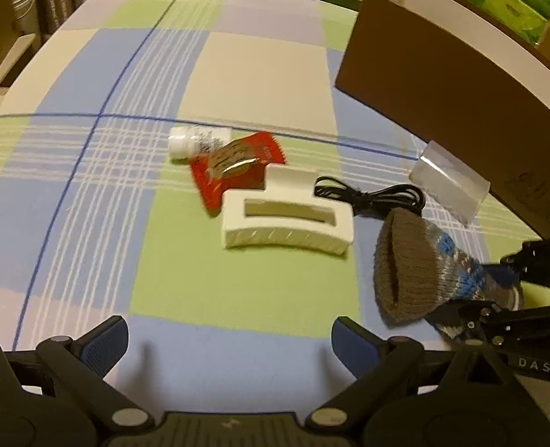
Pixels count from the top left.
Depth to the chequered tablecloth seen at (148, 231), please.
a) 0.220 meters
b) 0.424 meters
a)

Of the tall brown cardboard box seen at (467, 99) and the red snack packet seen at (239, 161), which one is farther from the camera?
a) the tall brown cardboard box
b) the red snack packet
a)

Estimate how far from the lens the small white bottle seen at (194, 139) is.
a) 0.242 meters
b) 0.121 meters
a)

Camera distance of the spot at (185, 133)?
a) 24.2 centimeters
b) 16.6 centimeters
a)

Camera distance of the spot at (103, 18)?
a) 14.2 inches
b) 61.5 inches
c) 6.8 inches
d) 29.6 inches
a)

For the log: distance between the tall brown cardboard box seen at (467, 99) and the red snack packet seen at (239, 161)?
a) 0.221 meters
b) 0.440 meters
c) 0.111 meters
a)

